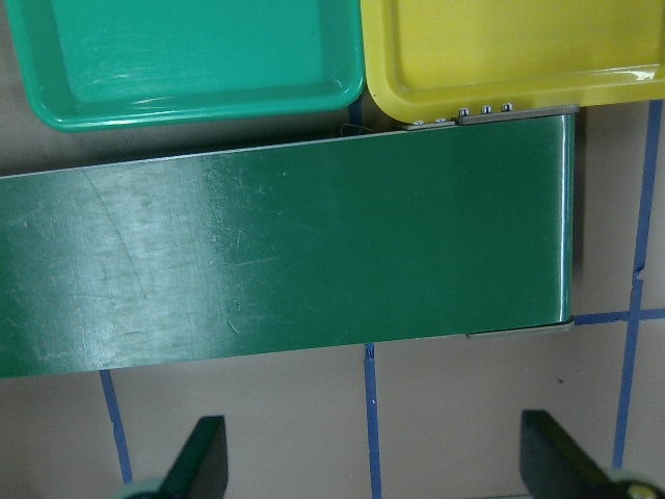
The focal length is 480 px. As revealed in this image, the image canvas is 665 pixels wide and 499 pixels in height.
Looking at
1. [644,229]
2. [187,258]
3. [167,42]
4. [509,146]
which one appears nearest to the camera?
[509,146]

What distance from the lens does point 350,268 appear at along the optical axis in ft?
1.134

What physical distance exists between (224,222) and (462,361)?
253 millimetres

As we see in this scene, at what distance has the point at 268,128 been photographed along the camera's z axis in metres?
0.386

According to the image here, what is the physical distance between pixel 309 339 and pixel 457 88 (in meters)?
0.223

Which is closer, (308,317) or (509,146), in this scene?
(509,146)

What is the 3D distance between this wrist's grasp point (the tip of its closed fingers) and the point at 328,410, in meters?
0.313

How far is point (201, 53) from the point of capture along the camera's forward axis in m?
0.368

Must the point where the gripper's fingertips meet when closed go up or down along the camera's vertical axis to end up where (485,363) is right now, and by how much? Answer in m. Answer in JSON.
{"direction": "down", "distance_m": 0.047}

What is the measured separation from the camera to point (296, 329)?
0.357 m

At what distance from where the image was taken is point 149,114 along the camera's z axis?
0.358 metres

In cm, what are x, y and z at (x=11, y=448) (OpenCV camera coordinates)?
(-31.7, 19.6, 47.1)

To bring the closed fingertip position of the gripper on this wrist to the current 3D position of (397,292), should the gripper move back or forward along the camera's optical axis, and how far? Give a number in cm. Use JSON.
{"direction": "forward", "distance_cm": 19.0}

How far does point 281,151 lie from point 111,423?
1.064 feet

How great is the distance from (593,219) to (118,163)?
37.4 cm

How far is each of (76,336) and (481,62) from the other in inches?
14.53

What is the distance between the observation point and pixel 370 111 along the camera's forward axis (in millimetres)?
382

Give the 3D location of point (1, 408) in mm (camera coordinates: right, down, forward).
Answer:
(-318, 151, 458)

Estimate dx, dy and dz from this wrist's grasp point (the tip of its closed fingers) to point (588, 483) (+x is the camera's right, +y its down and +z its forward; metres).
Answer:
(0.046, -0.005, -0.051)

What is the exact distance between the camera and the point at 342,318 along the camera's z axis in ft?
1.165

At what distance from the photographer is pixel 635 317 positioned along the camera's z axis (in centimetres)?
43.1

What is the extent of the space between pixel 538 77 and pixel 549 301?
172 millimetres

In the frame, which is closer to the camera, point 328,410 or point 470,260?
point 470,260

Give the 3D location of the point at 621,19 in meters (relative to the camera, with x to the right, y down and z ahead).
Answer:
(0.216, -0.173, 0.361)

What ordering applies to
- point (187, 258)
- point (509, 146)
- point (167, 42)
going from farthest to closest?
point (167, 42) → point (187, 258) → point (509, 146)

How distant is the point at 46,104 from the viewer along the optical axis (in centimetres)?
35.7
